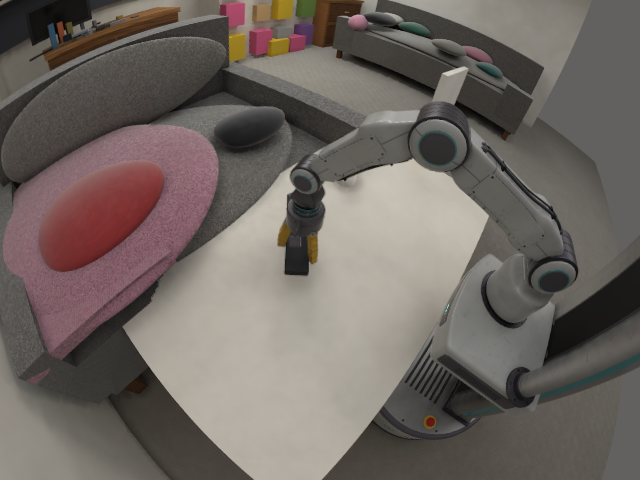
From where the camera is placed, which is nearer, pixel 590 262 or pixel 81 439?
pixel 81 439

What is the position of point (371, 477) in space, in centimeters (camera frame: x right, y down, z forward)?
(19.7, 90.8, 81.1)

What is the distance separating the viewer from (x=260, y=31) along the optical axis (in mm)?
2810

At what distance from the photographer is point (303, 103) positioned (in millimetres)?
1109

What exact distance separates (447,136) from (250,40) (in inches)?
143.99

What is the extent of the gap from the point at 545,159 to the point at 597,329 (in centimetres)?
338.4

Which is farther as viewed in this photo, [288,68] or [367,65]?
[367,65]

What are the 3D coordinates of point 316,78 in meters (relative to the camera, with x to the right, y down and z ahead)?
(-0.038, -1.771, 2.780)

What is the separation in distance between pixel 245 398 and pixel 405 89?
342.6 cm

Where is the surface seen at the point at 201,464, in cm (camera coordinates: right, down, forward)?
(-44.2, 83.8, 76.5)

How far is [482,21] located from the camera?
8.834ft

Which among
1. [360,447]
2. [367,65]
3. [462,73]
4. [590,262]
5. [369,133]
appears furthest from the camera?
[367,65]

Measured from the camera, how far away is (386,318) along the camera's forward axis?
72.6cm

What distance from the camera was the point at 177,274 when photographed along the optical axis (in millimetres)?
723

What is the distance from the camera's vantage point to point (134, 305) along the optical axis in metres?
0.645

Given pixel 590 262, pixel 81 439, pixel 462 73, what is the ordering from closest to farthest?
pixel 81 439
pixel 462 73
pixel 590 262

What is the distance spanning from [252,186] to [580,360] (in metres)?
0.968

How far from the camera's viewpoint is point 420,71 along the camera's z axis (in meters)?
2.762

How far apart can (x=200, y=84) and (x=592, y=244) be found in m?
3.339

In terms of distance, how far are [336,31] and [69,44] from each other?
310.4 centimetres

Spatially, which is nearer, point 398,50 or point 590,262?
point 590,262

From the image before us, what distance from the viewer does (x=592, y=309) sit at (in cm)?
39.6

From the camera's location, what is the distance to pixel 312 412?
1.843ft
